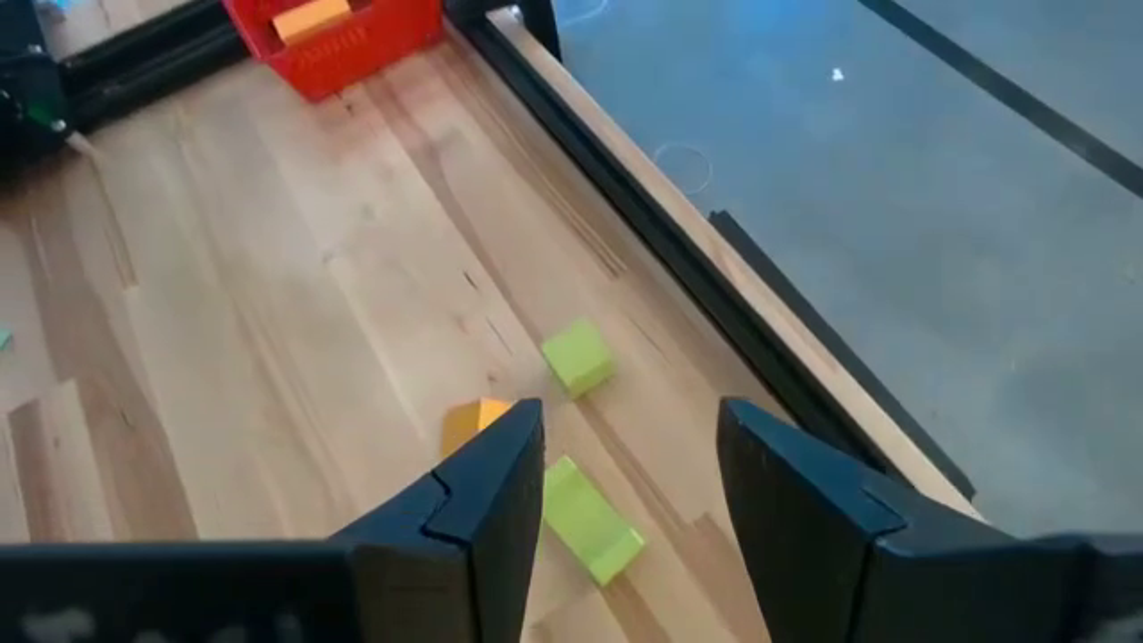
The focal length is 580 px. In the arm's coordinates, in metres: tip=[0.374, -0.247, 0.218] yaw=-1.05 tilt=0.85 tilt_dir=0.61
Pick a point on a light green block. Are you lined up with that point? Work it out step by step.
Light green block: pixel (584, 520)
Going straight down, the gripper lands at: (645, 554)
Offset right in the image ≈ -0.031 m
Offset up in the image ≈ 0.016 m
Image right, in the arm's axes = (cos(yaw), sin(yaw)) = (cos(-1.05), sin(-1.05)) = (0.498, -0.867)
Image up, in the arm's axes = (-sin(yaw), cos(yaw)) = (0.867, 0.498)
Move = offset right · image right + offset up · image up = -0.031 · (0.498, -0.867) + 0.016 · (0.867, 0.498) = (-0.002, 0.035) m
Target = tip + move = (0.374, -0.247) + (-0.002, 0.035) = (0.372, -0.212) m
Distance to move = √((-0.002)² + 0.035²) = 0.035 m
Lined up (within 0.02 m)? 0.035 ≥ 0.02, so no
